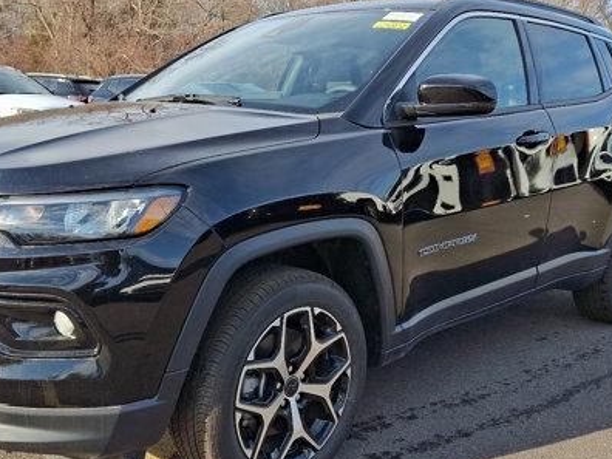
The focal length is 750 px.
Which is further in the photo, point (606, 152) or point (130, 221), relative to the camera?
point (606, 152)

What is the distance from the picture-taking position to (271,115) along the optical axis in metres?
2.89

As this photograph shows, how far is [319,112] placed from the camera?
293 centimetres

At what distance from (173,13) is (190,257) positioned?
1268 inches

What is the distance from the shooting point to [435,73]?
3.26 meters

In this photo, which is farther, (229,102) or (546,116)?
(546,116)

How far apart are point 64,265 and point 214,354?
568 mm

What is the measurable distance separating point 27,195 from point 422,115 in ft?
5.07

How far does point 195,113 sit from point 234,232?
2.60 ft

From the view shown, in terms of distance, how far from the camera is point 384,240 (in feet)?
9.42

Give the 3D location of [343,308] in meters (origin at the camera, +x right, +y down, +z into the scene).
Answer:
(0.13, 0.29, 2.76)

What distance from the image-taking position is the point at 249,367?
2.49 m

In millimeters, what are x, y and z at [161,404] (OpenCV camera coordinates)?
(-434, 525, 2238)

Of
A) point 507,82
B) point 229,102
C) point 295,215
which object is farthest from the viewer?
point 507,82

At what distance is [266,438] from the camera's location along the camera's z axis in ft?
8.68

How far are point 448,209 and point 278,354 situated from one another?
3.37 feet

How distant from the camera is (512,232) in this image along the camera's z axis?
11.7 feet

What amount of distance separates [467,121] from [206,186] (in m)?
1.49

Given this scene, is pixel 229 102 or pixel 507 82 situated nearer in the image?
pixel 229 102

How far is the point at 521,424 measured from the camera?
3396 mm

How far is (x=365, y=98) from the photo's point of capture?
2953mm

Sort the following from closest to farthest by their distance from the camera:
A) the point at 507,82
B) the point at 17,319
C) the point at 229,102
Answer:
the point at 17,319
the point at 229,102
the point at 507,82

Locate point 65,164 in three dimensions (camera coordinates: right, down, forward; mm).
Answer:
(-711, -193, 2182)
